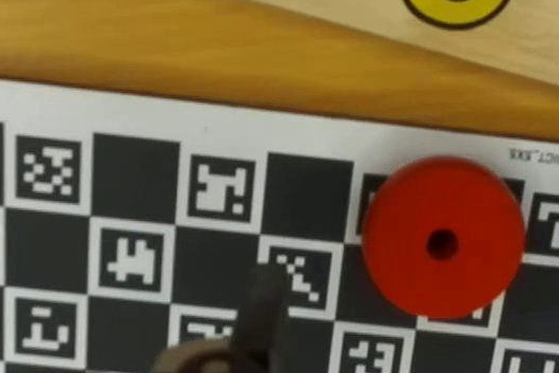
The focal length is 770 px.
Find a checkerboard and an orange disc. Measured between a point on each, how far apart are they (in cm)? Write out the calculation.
Checkerboard: pixel (40, 224), depth ≈ 18.3 cm
Orange disc: pixel (444, 231), depth ≈ 18.0 cm
Offset in the image plane ≈ 9.5 cm
Depth offset = 18.3 − 18.0 = 0.3 cm
Distance = √(offset in the image plane² + depth offset²) = √(9.5² + 0.3²) = 9.5 cm
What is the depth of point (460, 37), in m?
0.166
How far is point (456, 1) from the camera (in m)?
0.163
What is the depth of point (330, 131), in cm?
17.7
